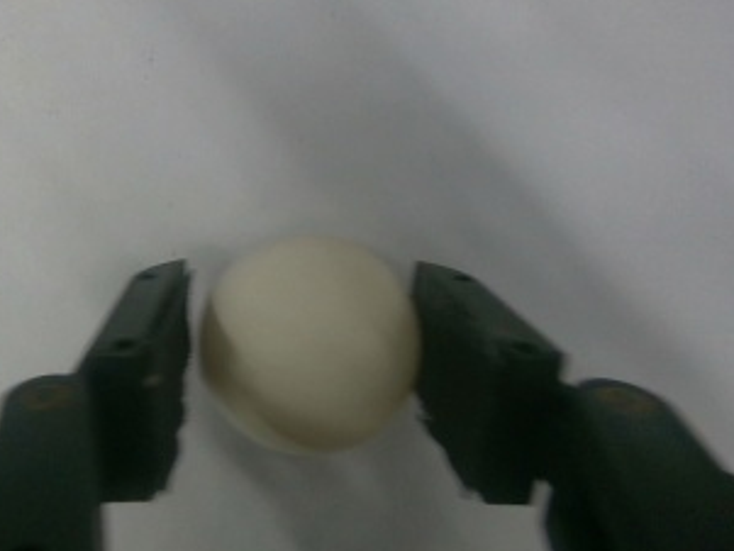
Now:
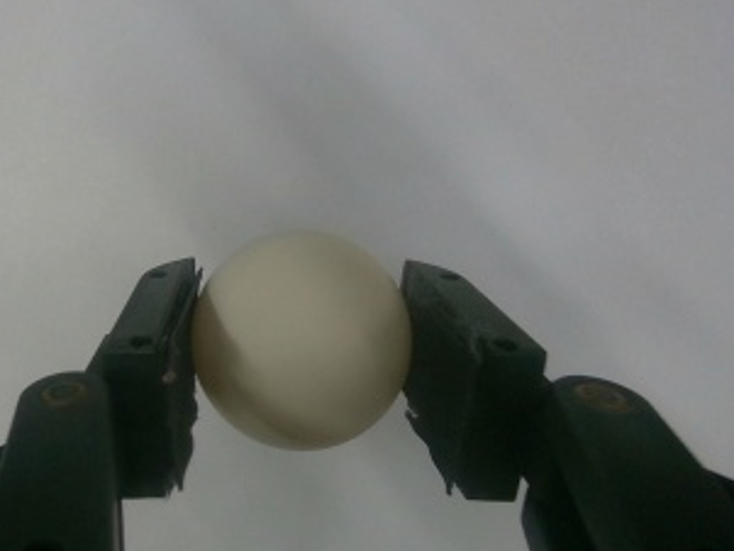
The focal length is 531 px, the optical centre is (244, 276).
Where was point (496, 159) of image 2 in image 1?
out of view
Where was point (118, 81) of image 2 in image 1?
out of view
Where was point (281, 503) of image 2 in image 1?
[280, 507]
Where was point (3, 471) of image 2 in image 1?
on the gripper
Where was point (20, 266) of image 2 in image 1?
out of view
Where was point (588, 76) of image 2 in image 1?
out of view
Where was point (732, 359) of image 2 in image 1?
out of view
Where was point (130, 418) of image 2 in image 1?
on the gripper
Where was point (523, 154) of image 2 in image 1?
out of view
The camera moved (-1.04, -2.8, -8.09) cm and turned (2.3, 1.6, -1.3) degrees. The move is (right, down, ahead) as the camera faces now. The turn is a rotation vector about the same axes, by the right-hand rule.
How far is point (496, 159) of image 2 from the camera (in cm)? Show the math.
In image 1: out of view, so can't triangulate
Depth ≈ 20.8 cm
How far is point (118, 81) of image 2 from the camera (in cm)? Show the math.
In image 1: out of view, so can't triangulate
Depth ≈ 20.3 cm
